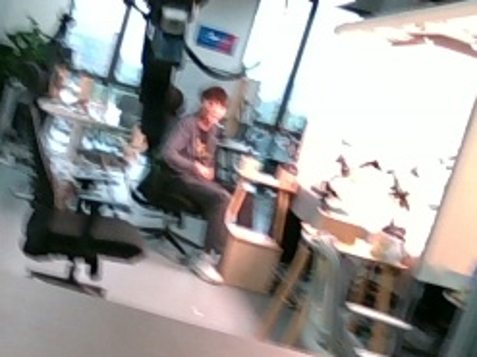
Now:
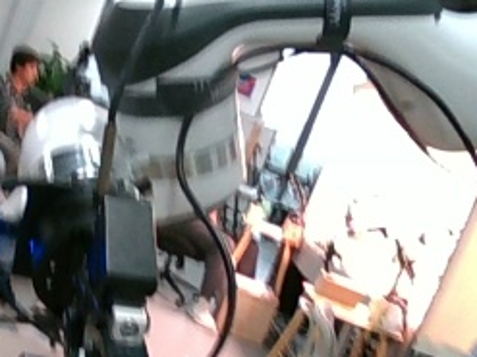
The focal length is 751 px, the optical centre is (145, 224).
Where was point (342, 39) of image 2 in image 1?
moved
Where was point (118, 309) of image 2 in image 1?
moved
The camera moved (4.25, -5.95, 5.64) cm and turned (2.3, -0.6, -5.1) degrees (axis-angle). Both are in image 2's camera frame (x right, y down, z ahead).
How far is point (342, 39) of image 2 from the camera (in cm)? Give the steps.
Same point in image 1: it moved, so can't triangulate
Depth by eye ≈ 53.9 cm
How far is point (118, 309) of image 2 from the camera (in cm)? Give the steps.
Same point in image 1: it moved, so can't triangulate
Depth by eye ≈ 42.4 cm
